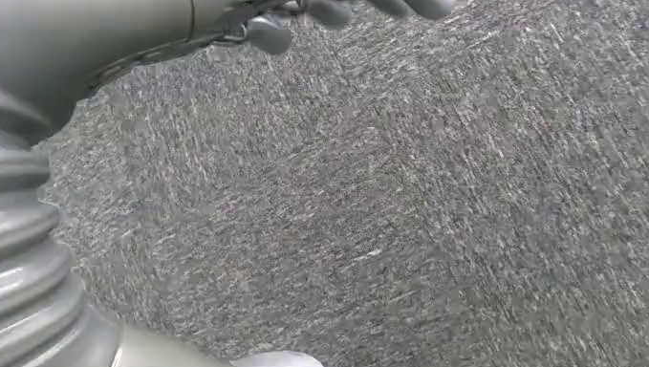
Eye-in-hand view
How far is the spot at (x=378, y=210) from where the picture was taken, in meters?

The camera is 0.521 meters from the spot at (x=378, y=210).

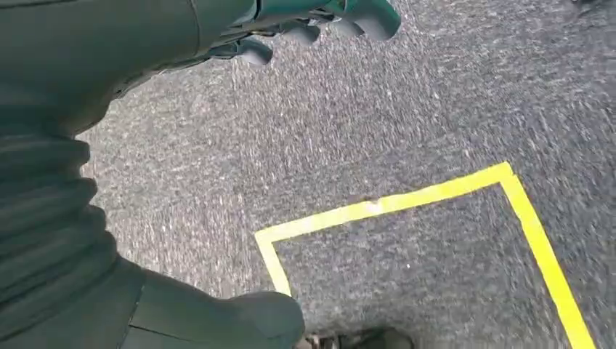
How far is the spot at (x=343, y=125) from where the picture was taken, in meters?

The camera is 0.557 meters from the spot at (x=343, y=125).

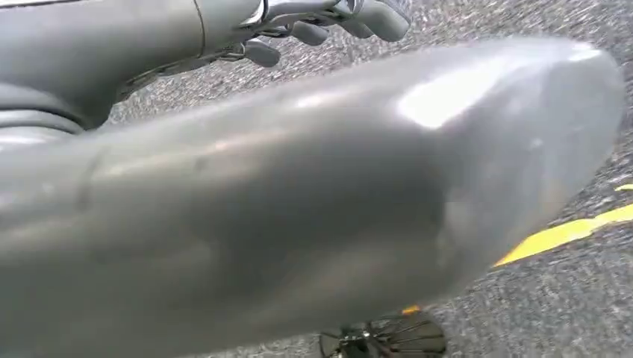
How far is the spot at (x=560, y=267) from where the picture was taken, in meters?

The camera is 0.427 meters from the spot at (x=560, y=267).

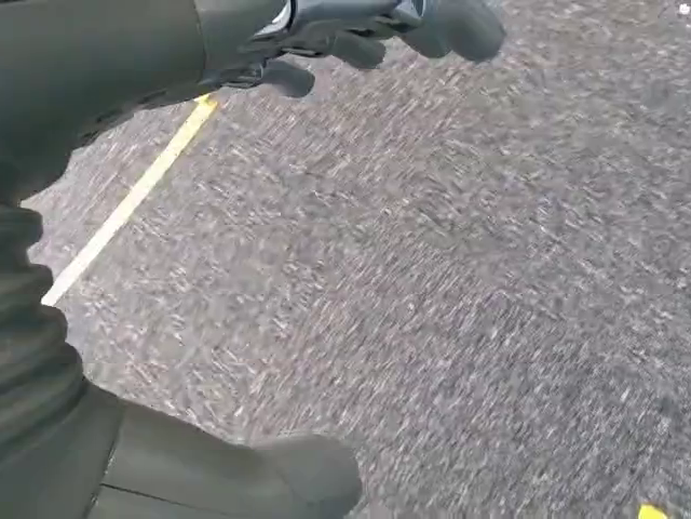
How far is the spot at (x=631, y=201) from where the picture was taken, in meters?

The camera is 0.440 meters from the spot at (x=631, y=201).

